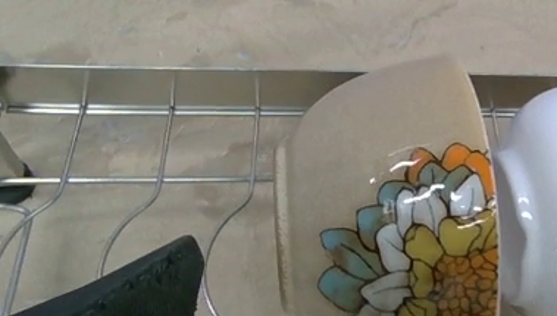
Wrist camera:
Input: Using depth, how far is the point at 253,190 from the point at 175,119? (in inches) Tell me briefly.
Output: ~2.5 inches
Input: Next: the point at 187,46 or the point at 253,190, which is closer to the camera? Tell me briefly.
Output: Looks like the point at 253,190.
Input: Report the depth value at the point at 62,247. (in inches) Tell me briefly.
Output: Around 12.7 inches.
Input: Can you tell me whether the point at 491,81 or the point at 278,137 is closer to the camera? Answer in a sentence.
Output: The nearer one is the point at 491,81.
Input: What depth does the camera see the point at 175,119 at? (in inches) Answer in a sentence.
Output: That's 14.2 inches.
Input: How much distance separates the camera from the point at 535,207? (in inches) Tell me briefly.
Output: Estimated at 7.8 inches.
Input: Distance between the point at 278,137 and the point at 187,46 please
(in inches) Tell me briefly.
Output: Roughly 3.4 inches.
